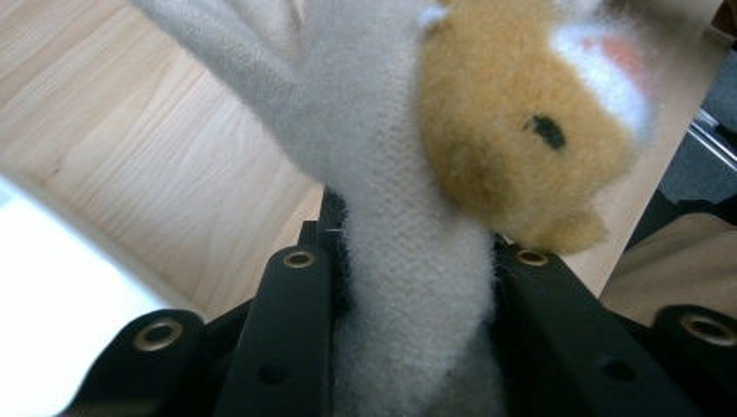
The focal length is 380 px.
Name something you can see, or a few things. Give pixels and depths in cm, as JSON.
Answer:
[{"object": "plush toy", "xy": [409, 296], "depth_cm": 7.1}]

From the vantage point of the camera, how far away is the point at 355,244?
0.076 meters

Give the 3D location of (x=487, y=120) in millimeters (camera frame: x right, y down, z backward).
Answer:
(21, -16, -67)

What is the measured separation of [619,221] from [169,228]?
33.3cm

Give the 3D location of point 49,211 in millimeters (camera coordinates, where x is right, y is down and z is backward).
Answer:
(-203, 1, -238)

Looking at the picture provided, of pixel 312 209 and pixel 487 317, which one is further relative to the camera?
pixel 312 209

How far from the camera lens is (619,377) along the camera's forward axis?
0.173ft

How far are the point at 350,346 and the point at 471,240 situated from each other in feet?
0.103

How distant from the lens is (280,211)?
26.0cm

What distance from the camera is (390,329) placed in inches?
2.80

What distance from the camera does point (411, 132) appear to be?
73mm

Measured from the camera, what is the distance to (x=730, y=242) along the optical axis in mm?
292

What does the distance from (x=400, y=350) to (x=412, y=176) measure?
0.033 metres

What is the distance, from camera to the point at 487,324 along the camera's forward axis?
73 mm

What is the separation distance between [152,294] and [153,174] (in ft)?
0.263

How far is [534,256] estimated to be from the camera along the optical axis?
0.269 feet

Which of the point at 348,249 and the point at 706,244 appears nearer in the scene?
the point at 348,249

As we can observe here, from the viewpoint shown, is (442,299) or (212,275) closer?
(442,299)
